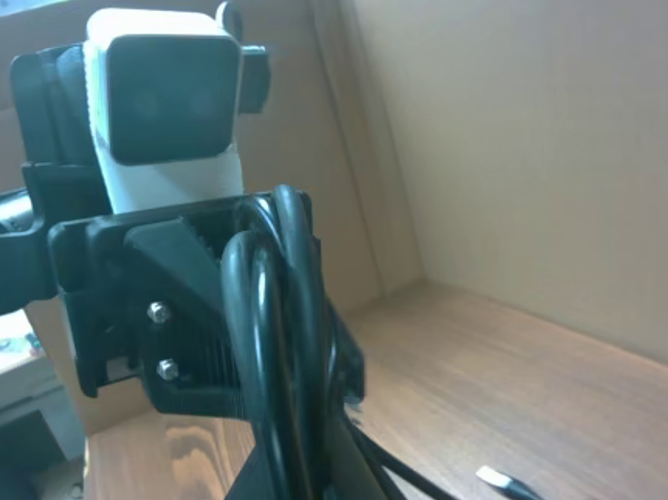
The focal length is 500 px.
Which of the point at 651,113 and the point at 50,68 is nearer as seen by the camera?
the point at 50,68

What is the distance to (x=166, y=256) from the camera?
0.151 metres

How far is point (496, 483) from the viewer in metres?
0.588

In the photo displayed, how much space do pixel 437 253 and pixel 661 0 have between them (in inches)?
24.65

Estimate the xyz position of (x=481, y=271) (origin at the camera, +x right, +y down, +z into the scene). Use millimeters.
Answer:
(284, 42, 988)

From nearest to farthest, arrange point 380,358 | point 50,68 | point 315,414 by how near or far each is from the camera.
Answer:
point 315,414
point 50,68
point 380,358

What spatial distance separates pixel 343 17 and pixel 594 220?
626mm

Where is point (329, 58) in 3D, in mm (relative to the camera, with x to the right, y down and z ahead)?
(-10, -390, 1021)

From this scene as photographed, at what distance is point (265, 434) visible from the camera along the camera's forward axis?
2.77 inches

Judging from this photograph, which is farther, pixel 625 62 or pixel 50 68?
pixel 625 62

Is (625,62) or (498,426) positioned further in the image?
(498,426)

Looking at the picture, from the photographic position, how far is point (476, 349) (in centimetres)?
85.7

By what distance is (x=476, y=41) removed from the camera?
777 mm

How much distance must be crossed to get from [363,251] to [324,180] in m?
0.181

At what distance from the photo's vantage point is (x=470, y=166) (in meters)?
0.899

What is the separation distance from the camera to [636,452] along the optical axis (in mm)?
578

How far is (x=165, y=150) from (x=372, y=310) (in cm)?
95.0

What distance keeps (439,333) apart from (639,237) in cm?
37.3

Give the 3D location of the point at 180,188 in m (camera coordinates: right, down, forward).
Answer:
(-0.056, -0.023, 0.182)

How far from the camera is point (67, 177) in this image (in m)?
0.241

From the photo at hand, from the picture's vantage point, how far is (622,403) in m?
0.654

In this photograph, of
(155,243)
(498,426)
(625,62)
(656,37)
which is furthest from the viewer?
(498,426)

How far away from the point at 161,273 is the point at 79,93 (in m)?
0.124
